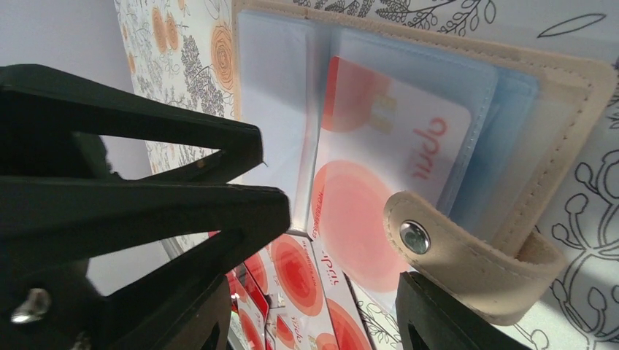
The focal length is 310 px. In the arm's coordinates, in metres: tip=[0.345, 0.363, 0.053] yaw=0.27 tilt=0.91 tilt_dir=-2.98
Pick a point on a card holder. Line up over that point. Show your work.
Card holder: pixel (536, 92)
Spot straight below the gripper: (385, 252)
Error right in the picture ≈ 0.034 m
Error up in the picture ≈ 0.057 m
Picture right, in the arm's axes = (cos(yaw), sin(yaw)) = (cos(0.27), sin(0.27)) = (0.964, 0.267)
Picture up, in the arm's axes = (-sin(yaw), cos(yaw)) = (-0.267, 0.964)
Move = error right · picture right + error up · picture up = 0.034 · (0.964, 0.267) + 0.057 · (-0.267, 0.964) = (0.018, 0.064) m
Goal = tip + move = (0.345, 0.363) + (0.018, 0.064) = (0.363, 0.427) m
Distance to move = √(0.018² + 0.064²) = 0.066 m
Lined up before moving (within 0.02 m)? 0.066 ≥ 0.02, so no
